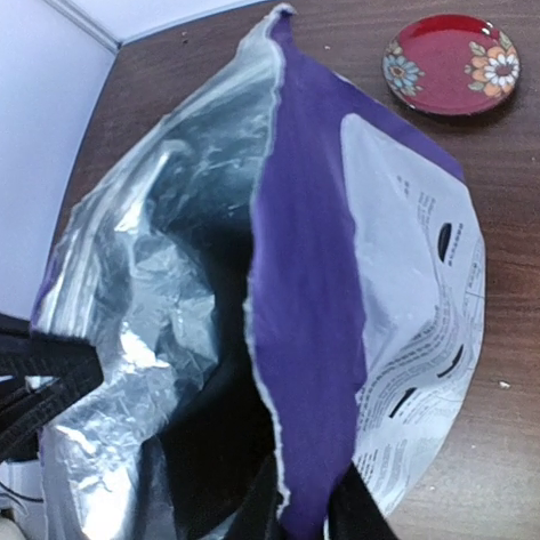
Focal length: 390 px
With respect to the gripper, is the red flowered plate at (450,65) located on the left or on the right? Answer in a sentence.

From the hand's current position, the red flowered plate is to the right.

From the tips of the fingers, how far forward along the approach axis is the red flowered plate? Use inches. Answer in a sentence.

The forward offset of the red flowered plate from the gripper's fingertips along the gripper's pointing direction is 15.0 inches.

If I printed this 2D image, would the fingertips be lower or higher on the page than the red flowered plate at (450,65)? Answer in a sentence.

In the 2D image, the fingertips appear lower than the red flowered plate at (450,65).

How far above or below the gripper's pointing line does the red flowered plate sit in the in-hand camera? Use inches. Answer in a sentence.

The up/down move of the end effector in its own frame that lines it up with the red flowered plate is 5.5 inches up.

